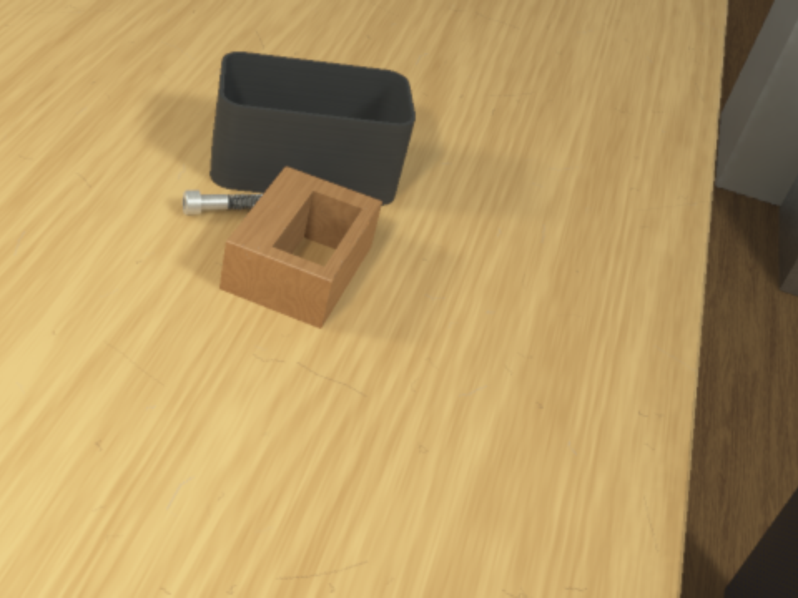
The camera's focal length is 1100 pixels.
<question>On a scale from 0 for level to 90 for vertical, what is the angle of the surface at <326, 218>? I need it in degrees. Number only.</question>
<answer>90</answer>
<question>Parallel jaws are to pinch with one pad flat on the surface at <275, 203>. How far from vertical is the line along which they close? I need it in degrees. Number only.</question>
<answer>0</answer>
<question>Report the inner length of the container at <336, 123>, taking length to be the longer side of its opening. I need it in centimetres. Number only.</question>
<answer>9.4</answer>
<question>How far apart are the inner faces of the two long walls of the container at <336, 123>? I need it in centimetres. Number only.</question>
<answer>5.0</answer>
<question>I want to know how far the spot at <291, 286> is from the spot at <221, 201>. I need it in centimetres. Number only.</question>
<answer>7.6</answer>
